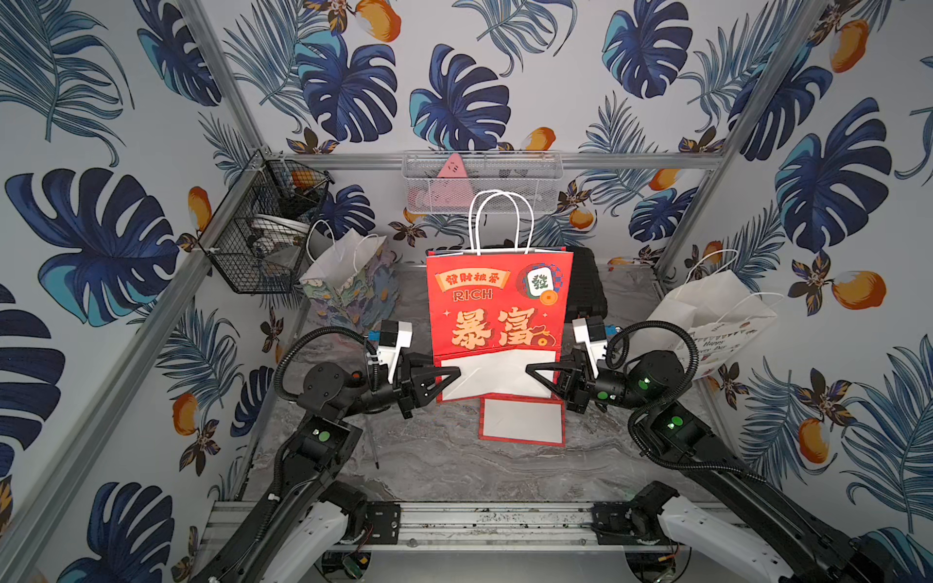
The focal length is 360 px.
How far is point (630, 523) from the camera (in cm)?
74.2
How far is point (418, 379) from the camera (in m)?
0.550
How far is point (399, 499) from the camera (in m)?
0.798
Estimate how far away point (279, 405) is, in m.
0.938
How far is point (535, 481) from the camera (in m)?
0.821
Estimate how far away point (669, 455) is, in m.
0.536
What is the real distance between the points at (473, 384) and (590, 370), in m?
0.191
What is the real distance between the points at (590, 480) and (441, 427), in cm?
36.4
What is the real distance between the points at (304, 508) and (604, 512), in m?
0.603
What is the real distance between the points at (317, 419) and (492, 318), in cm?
31.4
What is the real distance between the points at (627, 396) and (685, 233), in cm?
76.7
